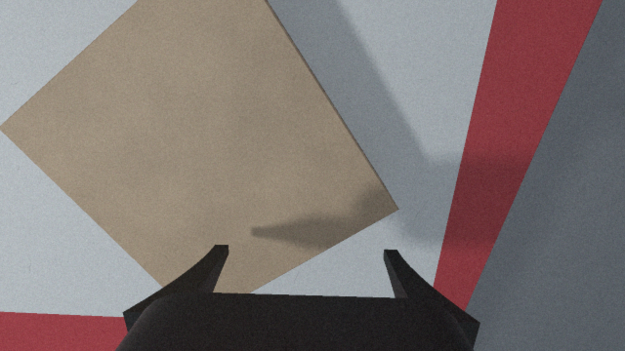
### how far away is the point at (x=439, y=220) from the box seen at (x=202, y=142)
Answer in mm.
Straight line: 176 mm.

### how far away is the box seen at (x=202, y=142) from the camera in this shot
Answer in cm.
15.3 cm, roughly.

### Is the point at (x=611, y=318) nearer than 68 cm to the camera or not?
no

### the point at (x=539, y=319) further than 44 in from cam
yes

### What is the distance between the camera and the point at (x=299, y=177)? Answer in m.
Roughly 0.159 m from the viewpoint.

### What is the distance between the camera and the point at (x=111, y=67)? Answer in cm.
14.1 cm from the camera.

